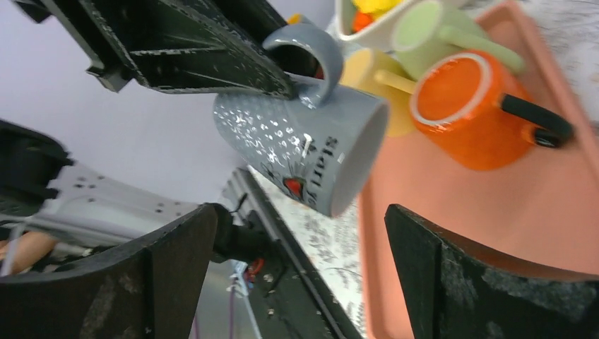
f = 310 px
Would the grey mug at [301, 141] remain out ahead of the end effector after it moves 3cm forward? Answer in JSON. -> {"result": false}
